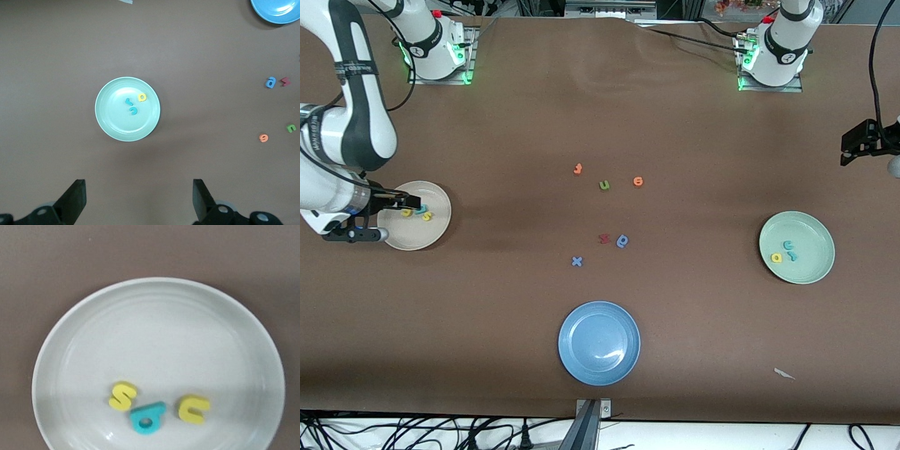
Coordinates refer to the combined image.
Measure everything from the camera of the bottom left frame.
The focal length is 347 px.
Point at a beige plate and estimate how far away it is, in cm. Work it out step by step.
Pixel: (49, 371)
Endpoints: (32, 390), (285, 390)
Size in the image = 285 − 32 = 253 px
True size ≈ 19.7 cm
Depth = focal length × true size / size in the image = 347 × 19.7 / 253 = 27.0 cm
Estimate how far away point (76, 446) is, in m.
0.307
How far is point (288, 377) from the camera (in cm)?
28.1
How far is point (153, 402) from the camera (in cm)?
29.6
